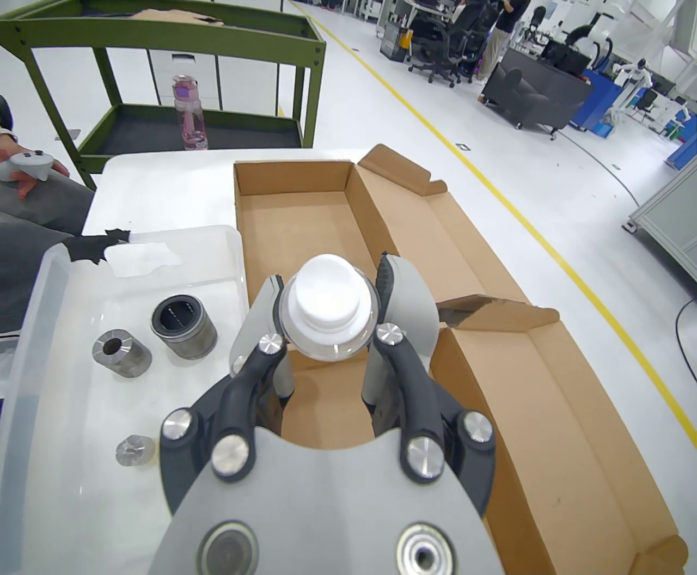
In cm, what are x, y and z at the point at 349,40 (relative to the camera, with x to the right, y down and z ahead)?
(13.1, -351.5, 366.6)

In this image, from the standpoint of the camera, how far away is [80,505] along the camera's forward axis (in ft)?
0.705

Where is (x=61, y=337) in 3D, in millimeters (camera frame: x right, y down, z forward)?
(-340, 73, 295)

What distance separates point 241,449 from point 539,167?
3135 millimetres

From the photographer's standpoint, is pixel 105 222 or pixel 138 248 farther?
pixel 105 222

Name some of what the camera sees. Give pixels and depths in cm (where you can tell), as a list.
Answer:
- black-lined bearing [183, 330]: 25.9 cm
- steel bushing [121, 354]: 25.4 cm
- pink bottle [188, 114]: 74.6 cm
- green cart [164, 32]: 49.6 cm
- clear plastic tray [49, 304]

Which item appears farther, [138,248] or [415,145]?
[415,145]

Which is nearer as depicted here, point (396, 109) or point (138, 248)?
point (138, 248)

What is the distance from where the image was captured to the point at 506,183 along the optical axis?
1.983m

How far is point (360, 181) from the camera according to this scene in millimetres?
462

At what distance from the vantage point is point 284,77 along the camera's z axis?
2.414 m

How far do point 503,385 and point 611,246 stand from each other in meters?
2.401

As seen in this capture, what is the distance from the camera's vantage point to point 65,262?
10.52 inches

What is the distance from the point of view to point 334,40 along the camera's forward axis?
11.570ft

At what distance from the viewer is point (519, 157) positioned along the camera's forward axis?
92.26 inches

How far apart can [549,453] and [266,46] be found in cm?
86.2

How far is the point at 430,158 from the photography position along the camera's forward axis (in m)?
1.962

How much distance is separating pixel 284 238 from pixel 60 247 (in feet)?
0.890
